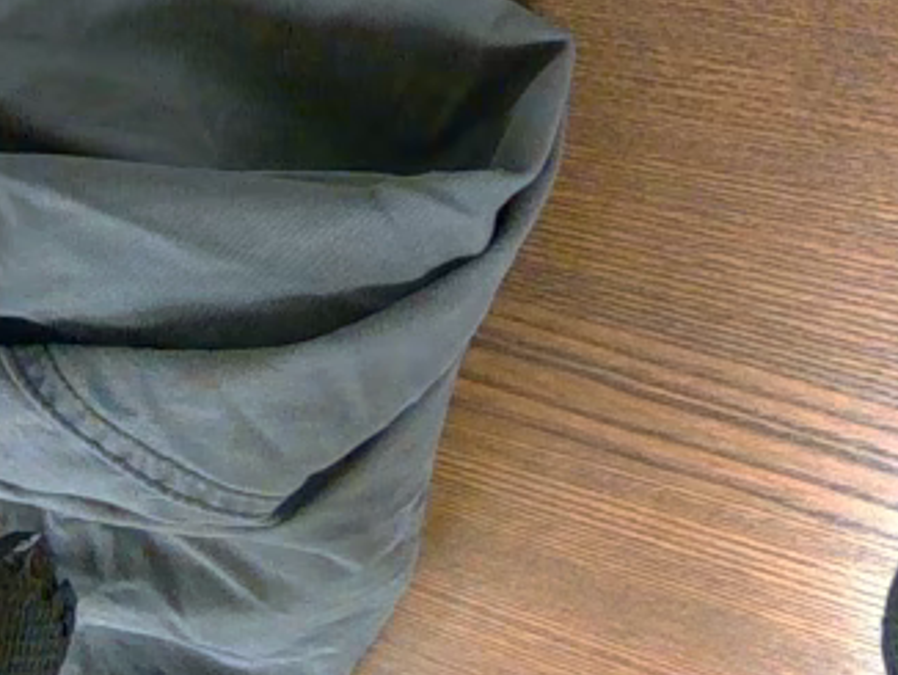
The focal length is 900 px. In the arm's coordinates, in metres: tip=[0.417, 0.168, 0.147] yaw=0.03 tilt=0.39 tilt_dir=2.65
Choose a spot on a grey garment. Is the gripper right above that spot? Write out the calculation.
Grey garment: at (117, 246)
Where the gripper would land: (673, 257)
Gap right in the picture ≈ -0.098 m
Gap up in the picture ≈ 0.017 m
Picture right, in the arm's axes = (cos(yaw), sin(yaw)) = (cos(0.03), sin(0.03)) = (1.000, 0.030)
Picture up, in the arm's axes = (-sin(yaw), cos(yaw)) = (-0.030, 1.000)
Move = gap right * picture right + gap up * picture up = -0.098 * (1.000, 0.030) + 0.017 * (-0.030, 1.000) = (-0.099, 0.014) m
New position = tip + move = (0.417, 0.168) + (-0.099, 0.014) = (0.318, 0.182) m
Distance to move = sqrt((-0.099)^2 + 0.014^2) = 0.100 m
Lined up (within 0.02 m)? 0.100 >= 0.02, so no
